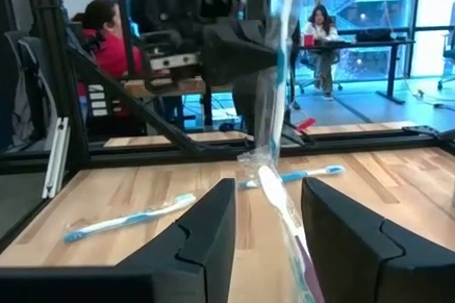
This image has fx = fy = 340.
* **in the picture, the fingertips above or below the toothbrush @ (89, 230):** above
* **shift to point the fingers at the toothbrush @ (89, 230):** left by 21.8cm, down by 22.1cm
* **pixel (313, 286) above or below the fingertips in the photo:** below
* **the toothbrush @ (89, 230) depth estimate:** 45.4cm
